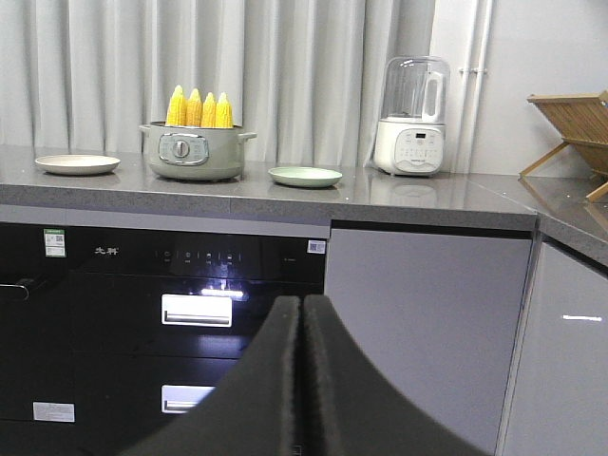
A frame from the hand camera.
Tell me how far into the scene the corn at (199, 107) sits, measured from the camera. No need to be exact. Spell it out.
One hundred twenty-nine centimetres.
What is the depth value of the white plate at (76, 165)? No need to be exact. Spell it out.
One hundred fourteen centimetres.
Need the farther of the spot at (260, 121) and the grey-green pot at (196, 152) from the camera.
The spot at (260, 121).
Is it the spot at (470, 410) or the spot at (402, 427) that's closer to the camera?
The spot at (402, 427).
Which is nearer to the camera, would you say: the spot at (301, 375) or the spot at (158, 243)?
The spot at (301, 375).
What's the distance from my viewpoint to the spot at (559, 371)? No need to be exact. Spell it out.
Ninety-six centimetres.
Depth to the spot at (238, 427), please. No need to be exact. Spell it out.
Six centimetres.
